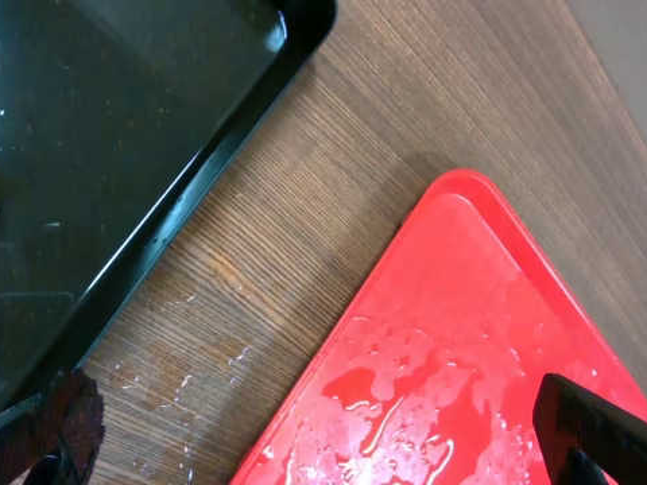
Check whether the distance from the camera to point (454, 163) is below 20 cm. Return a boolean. false
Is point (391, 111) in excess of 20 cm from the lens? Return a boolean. true
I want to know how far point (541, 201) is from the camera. ~36.0 cm
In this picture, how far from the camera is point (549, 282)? ~34.5 cm
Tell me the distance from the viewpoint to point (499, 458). ~32.5 cm
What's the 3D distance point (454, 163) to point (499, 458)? ~22.1 cm
